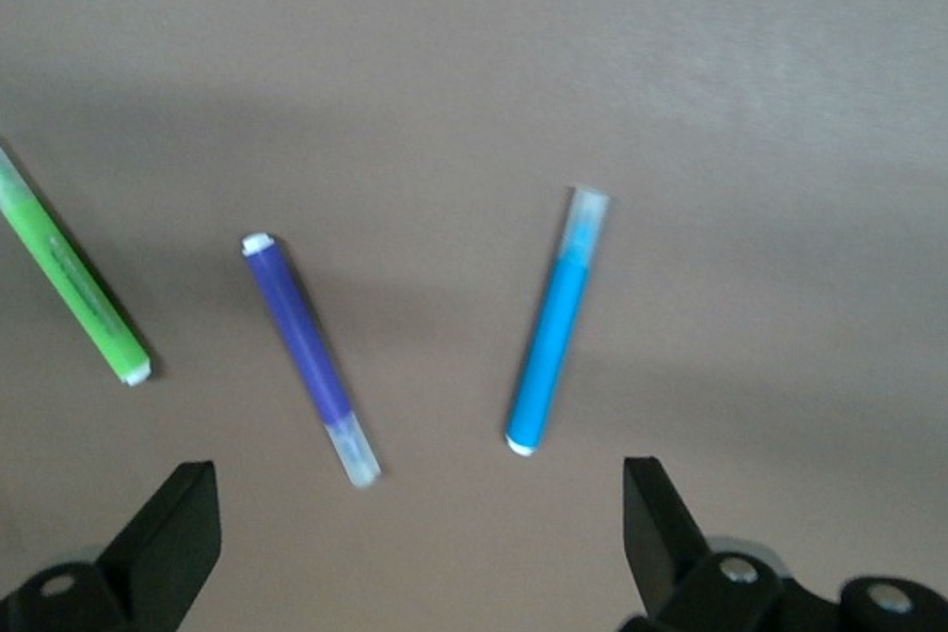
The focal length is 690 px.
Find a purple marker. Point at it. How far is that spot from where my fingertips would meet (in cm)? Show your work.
Where the fingertips would meet: pixel (421, 470), depth ≈ 16.4 cm
Purple marker: pixel (306, 353), depth ≈ 32.0 cm
Ahead = object depth − fingertip depth = 32.0 − 16.4 = 15.6 cm
Right of the fingertips ≈ -6.4 cm
Down from the fingertips ≈ 0.2 cm
Straight-line distance = √(ahead² + right² + down²) = √(15.6² + (-6.4)² + 0.2²) = 16.9 cm
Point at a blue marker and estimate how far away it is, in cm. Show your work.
Location: (552, 326)
Edges: (519, 454), (593, 190)
Apparent span = √((593 − 519)² + (454 − 190)²) = 274 px
Real span ≈ 13.3 cm
Depth = focal length × real span / apparent span = 690 × 13.3 / 274 = 33.5 cm
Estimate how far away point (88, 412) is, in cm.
33.7
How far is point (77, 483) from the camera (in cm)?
34.4
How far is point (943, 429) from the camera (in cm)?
34.7
